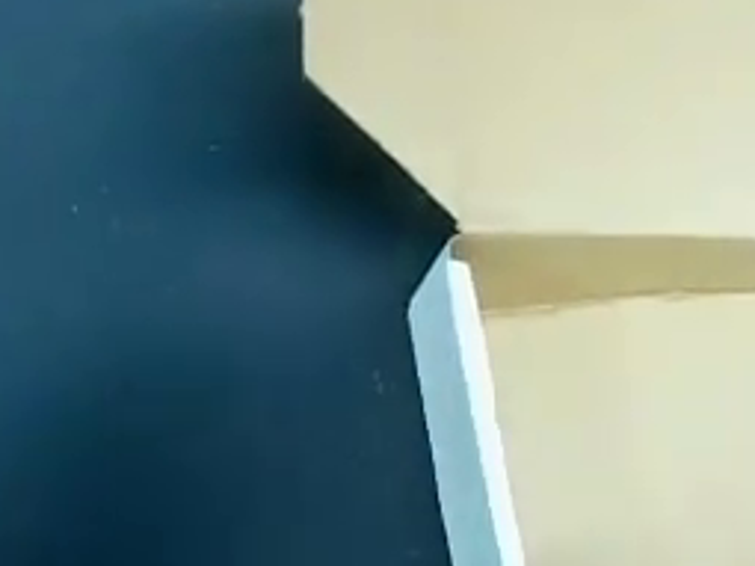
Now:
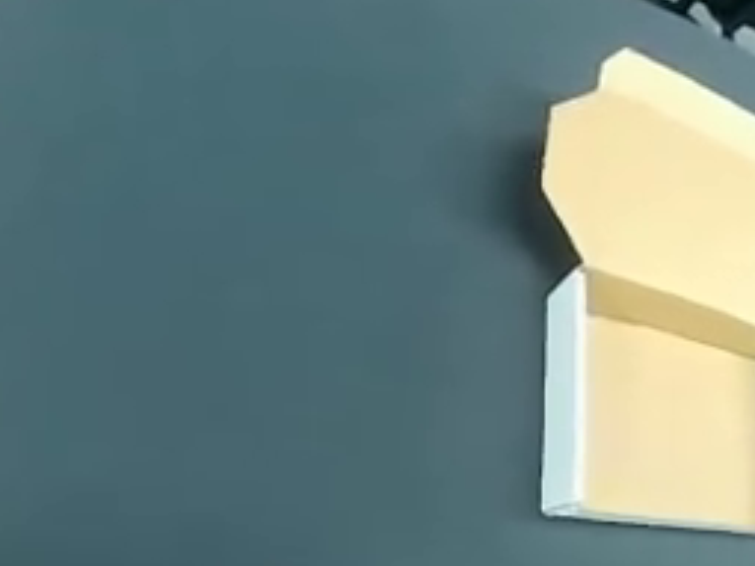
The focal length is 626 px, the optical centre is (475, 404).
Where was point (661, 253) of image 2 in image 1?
[636, 153]
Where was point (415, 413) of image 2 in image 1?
out of view
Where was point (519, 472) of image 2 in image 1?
out of view
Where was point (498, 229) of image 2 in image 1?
[283, 186]
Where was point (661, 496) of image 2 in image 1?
out of view
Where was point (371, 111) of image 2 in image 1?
[8, 56]
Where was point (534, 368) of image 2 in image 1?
[409, 490]
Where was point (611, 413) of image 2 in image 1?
[593, 519]
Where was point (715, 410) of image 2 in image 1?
out of view
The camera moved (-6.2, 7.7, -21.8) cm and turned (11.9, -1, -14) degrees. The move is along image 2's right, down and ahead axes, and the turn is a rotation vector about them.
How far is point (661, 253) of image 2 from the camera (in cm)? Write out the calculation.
Same point in image 1: (636, 153)
Lens distortion: too large to triangulate
Estimated depth: about 39.4 cm
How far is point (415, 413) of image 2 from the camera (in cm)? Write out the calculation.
Same point in image 1: out of view, so can't triangulate
Estimated depth: about 35.0 cm
